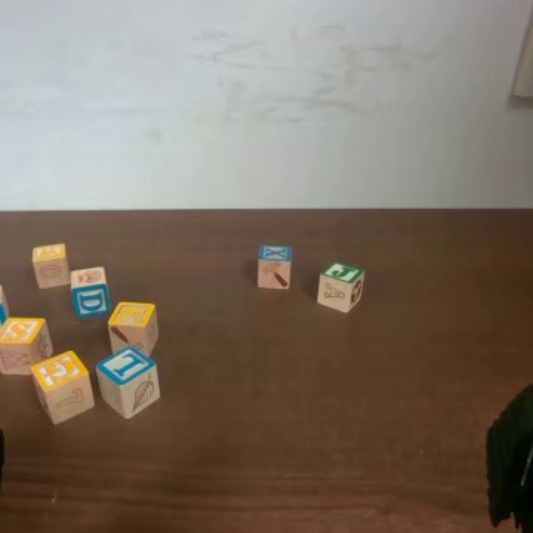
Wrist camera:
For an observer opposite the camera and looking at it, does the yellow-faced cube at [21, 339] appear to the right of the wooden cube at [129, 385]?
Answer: Yes.
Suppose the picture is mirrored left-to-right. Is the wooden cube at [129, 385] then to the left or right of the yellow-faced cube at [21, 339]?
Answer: Left.
